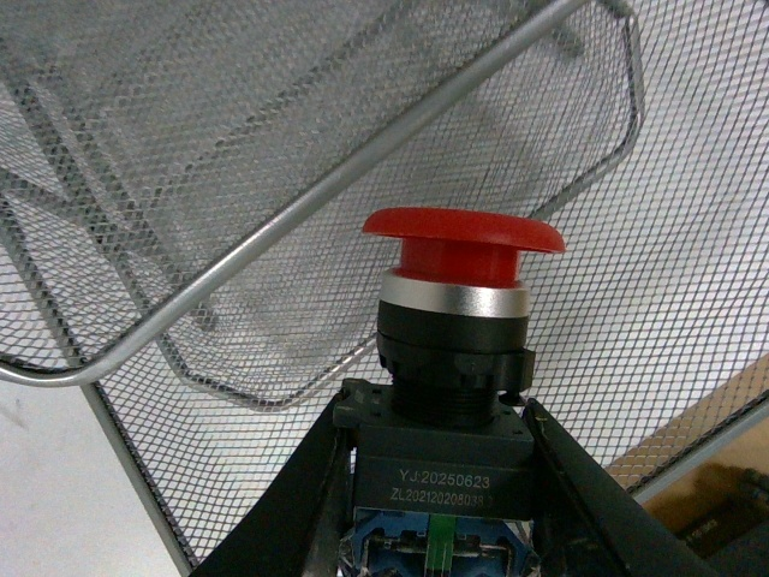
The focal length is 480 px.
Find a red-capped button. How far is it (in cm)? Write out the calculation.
Position in the image: (454, 247)
Edge pixels: (459, 284), (466, 211)
Apparent span = sqrt((466 - 459)^2 + (284 - 211)^2) = 73 px
Actual span: about 1.3 cm
Distance from the camera = focal length * actual span / apparent span = 480 * 1.3 / 73 = 8.5 cm
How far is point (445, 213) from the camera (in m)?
0.081
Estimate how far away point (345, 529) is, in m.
0.085
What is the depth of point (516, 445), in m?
0.084
